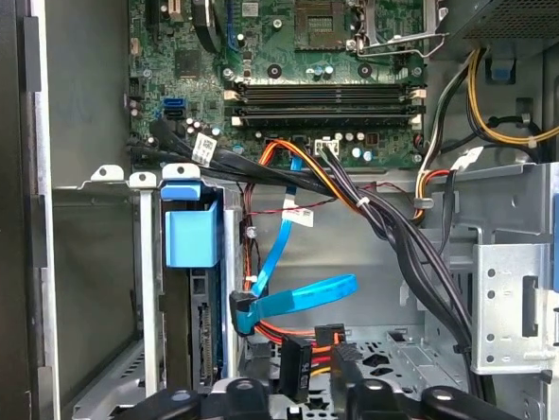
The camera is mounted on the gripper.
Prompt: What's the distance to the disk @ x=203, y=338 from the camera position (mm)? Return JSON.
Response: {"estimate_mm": 180}

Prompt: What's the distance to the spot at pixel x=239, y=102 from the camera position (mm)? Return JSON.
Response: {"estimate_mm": 303}

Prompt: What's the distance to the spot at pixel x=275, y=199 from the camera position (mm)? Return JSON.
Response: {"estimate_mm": 312}

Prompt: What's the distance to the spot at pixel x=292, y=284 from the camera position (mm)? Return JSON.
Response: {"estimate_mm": 333}

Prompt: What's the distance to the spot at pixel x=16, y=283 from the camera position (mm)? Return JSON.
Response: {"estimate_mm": 156}

